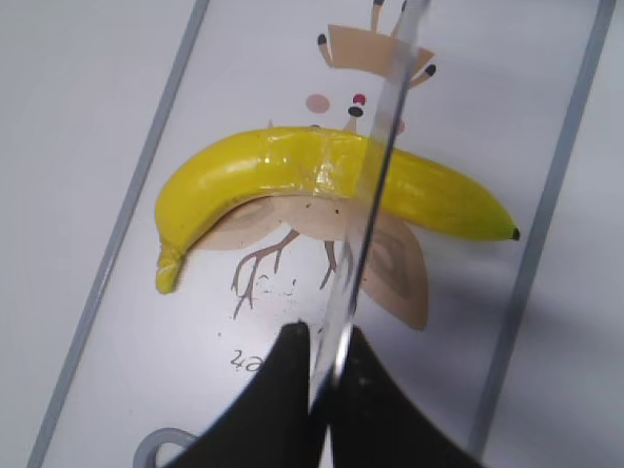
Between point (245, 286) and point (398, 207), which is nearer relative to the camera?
point (398, 207)

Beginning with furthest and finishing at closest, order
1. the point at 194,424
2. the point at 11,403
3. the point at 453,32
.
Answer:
the point at 11,403
the point at 453,32
the point at 194,424

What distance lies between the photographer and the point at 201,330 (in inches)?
11.36

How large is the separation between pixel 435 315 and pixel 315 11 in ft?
0.595

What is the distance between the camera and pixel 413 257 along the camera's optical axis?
0.276 meters

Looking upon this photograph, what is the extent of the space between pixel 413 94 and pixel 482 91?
0.036 metres

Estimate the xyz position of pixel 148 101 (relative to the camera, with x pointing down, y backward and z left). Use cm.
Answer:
(-7.8, -30.3, 9.6)

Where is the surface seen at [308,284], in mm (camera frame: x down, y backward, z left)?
(27, -282, 2)

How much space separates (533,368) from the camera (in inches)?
10.56

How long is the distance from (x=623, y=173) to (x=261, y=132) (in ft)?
0.611

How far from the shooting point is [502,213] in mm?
246

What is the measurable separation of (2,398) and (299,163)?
0.222 meters

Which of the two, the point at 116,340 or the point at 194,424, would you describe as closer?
the point at 194,424

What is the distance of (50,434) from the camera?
0.967 ft

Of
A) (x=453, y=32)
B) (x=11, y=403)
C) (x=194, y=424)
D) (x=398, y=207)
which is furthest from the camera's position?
(x=11, y=403)

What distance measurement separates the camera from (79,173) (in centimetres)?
30.6

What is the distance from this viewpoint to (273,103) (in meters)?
0.292

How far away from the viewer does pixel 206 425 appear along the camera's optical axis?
78mm

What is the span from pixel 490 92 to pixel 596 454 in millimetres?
192

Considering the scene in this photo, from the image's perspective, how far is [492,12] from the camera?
280 mm

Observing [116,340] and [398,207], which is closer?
[398,207]

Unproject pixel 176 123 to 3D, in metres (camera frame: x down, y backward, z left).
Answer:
(-0.064, -0.299, 0.078)

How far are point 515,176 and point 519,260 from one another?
44 mm
